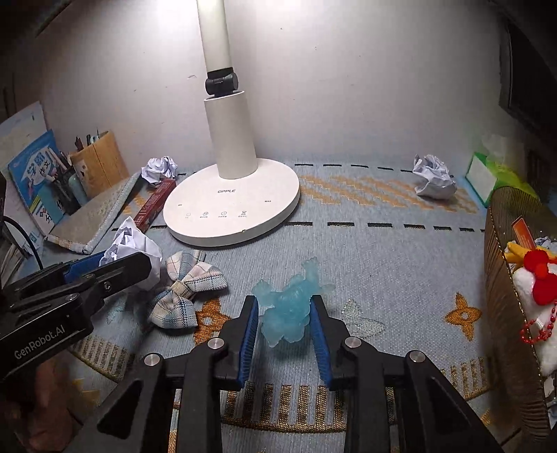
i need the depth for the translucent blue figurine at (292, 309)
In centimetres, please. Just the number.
11.5
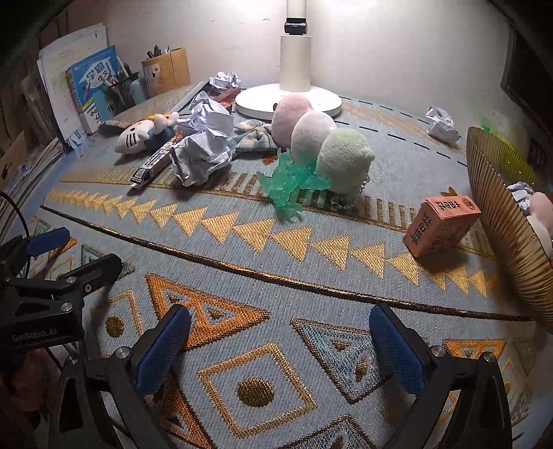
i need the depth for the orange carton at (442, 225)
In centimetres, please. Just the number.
10.0
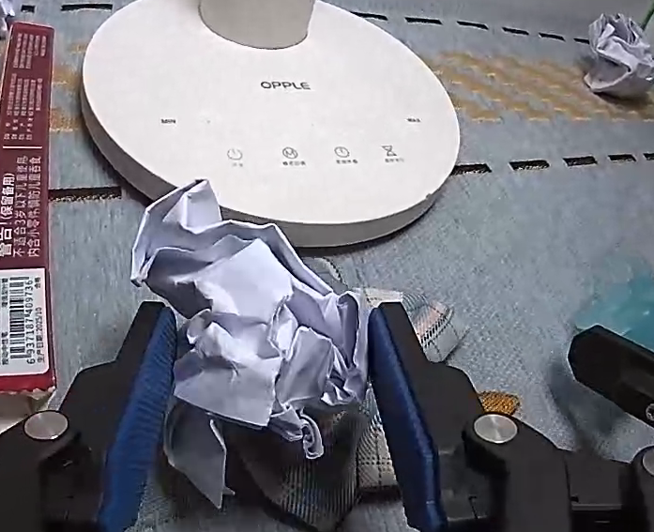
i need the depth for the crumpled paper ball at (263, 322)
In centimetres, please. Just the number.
10.9
